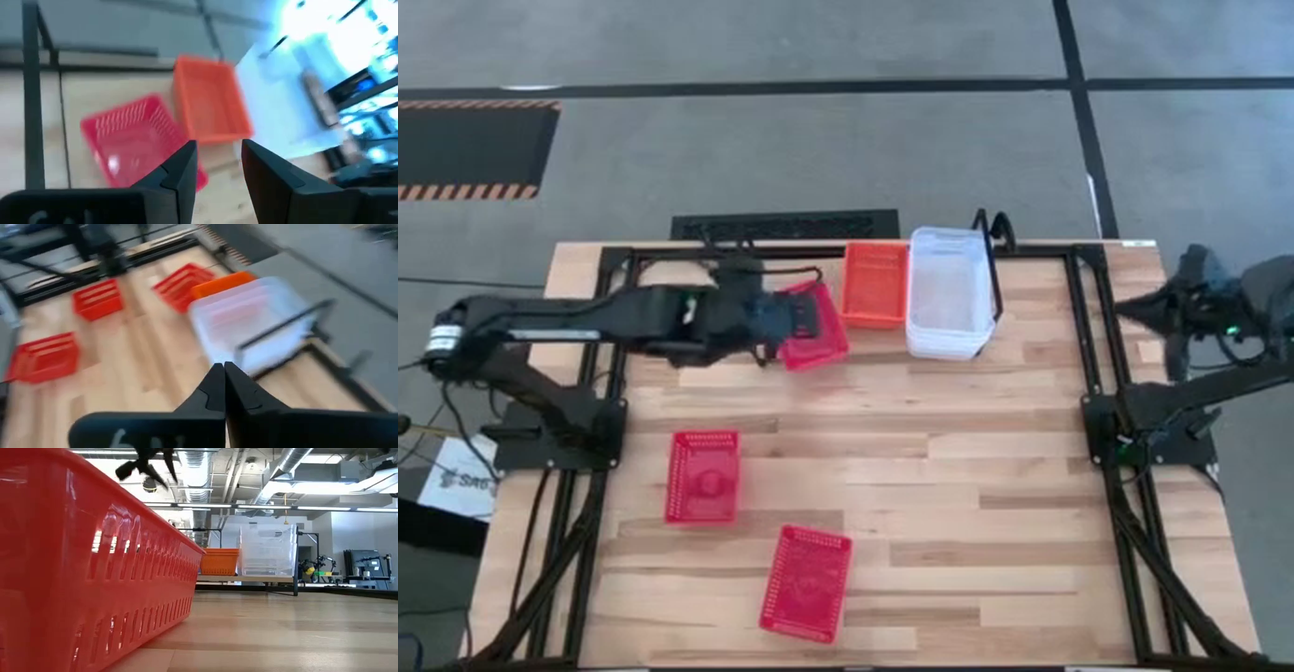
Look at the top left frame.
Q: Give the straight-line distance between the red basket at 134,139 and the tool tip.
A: 24.3 cm.
